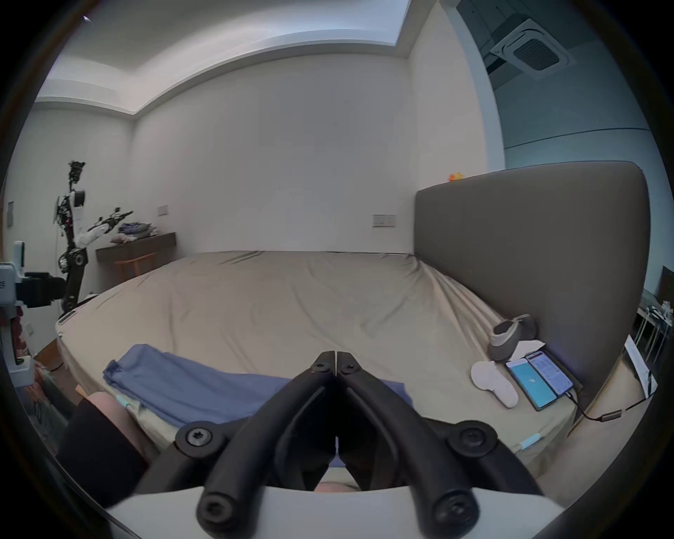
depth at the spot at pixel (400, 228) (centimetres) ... 150.7
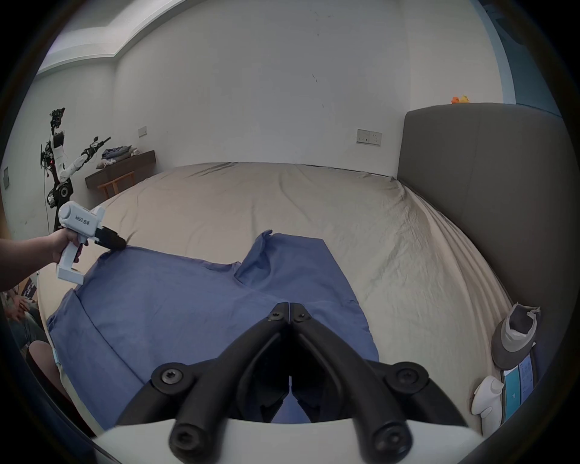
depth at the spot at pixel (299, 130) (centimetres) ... 105.4
